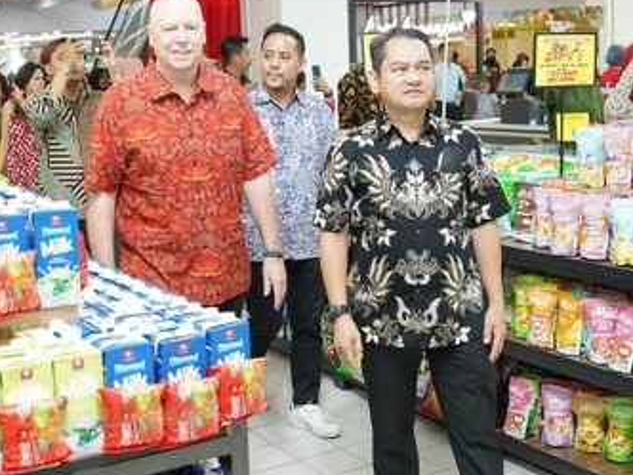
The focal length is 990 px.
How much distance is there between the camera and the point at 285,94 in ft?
15.2

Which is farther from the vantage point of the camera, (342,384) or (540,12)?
(540,12)

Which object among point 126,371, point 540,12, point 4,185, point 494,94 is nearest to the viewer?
point 126,371

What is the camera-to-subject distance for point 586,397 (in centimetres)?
394

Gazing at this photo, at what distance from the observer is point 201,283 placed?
355cm

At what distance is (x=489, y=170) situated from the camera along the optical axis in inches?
125

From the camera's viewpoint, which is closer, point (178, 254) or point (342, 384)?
point (178, 254)

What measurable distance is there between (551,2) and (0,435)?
19.8 metres

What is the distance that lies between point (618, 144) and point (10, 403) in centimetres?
268

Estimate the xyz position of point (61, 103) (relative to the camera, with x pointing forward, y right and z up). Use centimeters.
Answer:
(512, -134, 70)

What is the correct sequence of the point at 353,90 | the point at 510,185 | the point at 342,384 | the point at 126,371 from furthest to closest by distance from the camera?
the point at 353,90, the point at 342,384, the point at 510,185, the point at 126,371

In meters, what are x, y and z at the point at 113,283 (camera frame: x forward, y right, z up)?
(2.89, -0.60, -0.14)

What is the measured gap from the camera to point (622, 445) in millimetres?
3844

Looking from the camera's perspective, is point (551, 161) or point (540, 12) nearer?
point (551, 161)

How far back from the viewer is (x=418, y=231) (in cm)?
309

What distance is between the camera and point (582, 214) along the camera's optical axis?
3.81 meters

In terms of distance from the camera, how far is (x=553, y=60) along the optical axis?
4.50 meters

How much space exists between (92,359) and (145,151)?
4.32ft

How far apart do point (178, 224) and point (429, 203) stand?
3.01ft

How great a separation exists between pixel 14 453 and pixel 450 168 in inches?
64.3

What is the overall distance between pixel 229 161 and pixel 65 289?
3.93 feet

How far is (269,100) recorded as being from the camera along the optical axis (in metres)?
4.63

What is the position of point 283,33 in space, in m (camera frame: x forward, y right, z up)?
(4.51, -0.15, 0.93)
